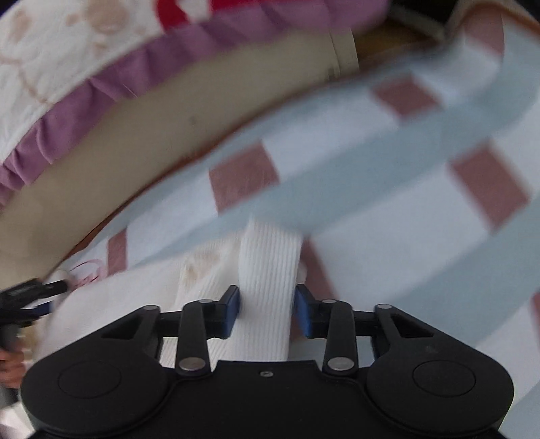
**In this picture, how far from the camera is pixel column 64, row 251 in meters? No need to be exact.**
0.32

**distance camera pixel column 230, row 87
Measure in meters. No need to be exact.**
0.24

**From this vantage point, how far off is pixel column 272, row 94 in meters? No need to be exact.**
0.26

**depth of pixel column 337, row 51
Measure in meters. No need to be exact.**
0.23

**How far apart, point to point, are pixel column 378, row 401 and pixel column 64, row 251 in meters? No need to be exact.**
0.46

**What's the depth to pixel column 378, row 401 in meters? No need to be exact.**
0.04

**Measure pixel column 272, row 94 to pixel column 153, row 106, straight line. Measure in meters. No need to be exact.**
0.14

**How much distance separates the camera from pixel column 153, row 106 in meters? No need to be exact.**
0.22

